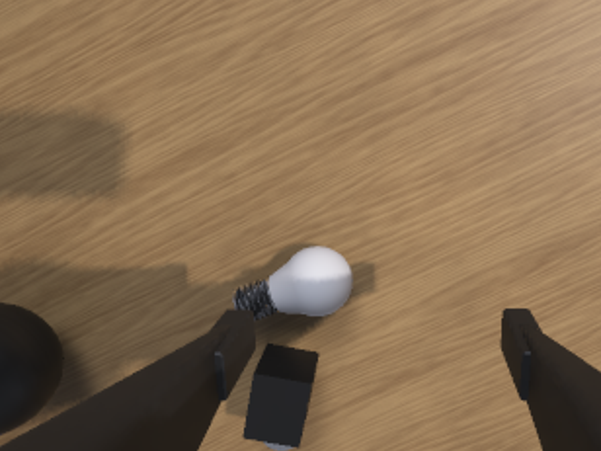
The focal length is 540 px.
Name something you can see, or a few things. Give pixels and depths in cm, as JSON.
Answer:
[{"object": "bulb", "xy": [299, 286], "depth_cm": 22.7}, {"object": "block", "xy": [280, 395], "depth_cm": 24.2}]

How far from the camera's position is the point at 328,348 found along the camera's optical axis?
0.265m

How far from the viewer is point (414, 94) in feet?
0.751

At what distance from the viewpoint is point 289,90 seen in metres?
0.237

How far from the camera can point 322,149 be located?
0.792 feet

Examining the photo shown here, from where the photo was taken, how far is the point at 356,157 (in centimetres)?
24.0

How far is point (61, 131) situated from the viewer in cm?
25.8

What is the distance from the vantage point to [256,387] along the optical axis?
0.243 m

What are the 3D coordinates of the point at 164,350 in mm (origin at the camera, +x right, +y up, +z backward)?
(-62, -61, -278)

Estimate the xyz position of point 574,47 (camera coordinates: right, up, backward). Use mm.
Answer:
(116, 75, -213)

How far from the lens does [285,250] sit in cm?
25.6
